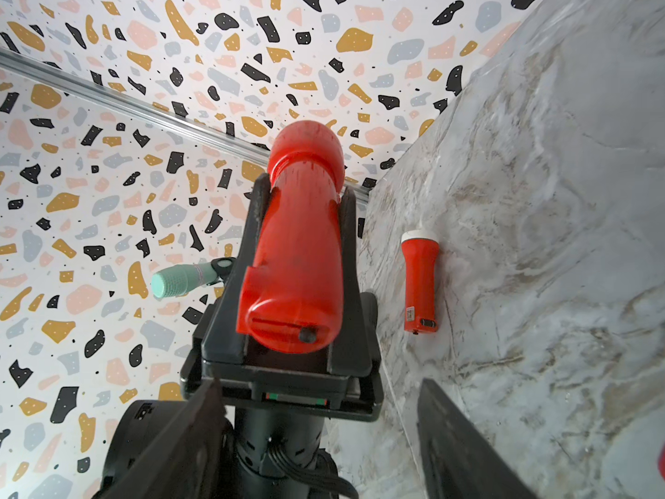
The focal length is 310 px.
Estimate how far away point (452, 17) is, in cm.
43.9
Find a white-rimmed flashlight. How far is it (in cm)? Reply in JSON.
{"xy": [421, 280], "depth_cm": 38.3}
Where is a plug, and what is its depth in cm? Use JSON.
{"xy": [275, 324], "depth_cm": 10.6}
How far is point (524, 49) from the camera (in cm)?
36.9
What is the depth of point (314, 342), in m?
0.110
